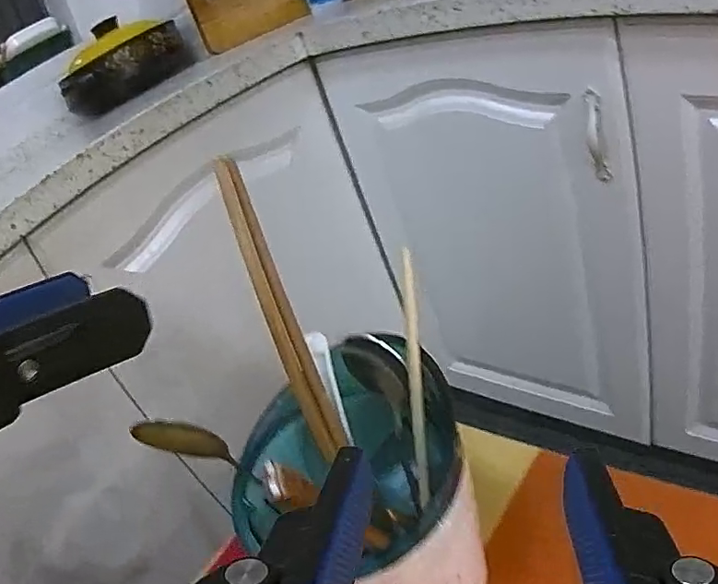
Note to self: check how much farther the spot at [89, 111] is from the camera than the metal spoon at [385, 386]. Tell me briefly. About 25.1 inches.
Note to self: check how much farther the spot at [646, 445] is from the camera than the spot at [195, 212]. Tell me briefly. About 4.2 inches.
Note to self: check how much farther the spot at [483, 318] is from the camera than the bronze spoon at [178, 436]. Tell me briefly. About 25.3 inches.
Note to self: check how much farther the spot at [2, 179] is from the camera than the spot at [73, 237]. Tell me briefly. About 13.7 inches.
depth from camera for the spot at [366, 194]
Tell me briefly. It's about 35.2 inches away.
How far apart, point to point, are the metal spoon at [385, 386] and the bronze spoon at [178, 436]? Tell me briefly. 4.2 inches or so.
